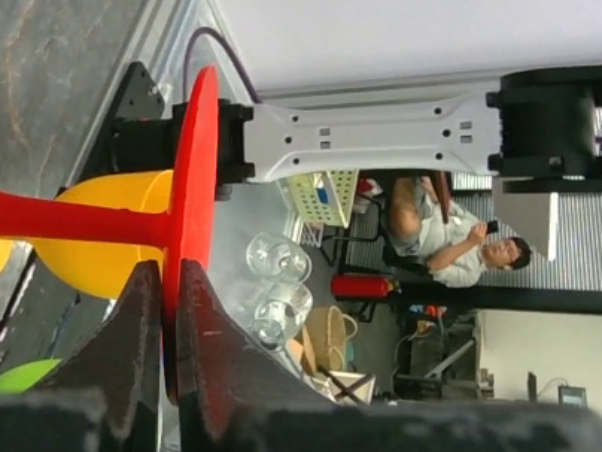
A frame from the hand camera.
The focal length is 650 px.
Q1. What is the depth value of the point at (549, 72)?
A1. approx. 0.500 meters

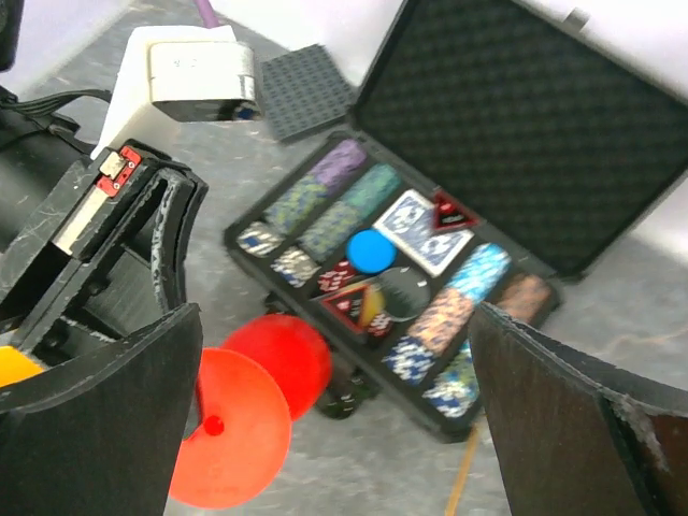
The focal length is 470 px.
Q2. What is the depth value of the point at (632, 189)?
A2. approx. 0.461 meters

